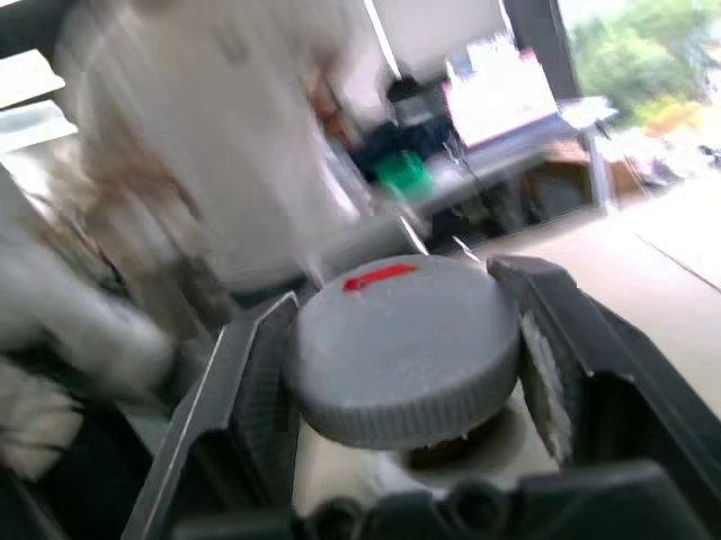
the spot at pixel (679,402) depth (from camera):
6.2 cm.
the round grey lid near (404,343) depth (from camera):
8.1 cm.
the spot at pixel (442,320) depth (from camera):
8.4 cm.
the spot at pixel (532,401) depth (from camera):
8.0 cm.
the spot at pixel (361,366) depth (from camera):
7.8 cm.
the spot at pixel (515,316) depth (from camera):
8.1 cm.
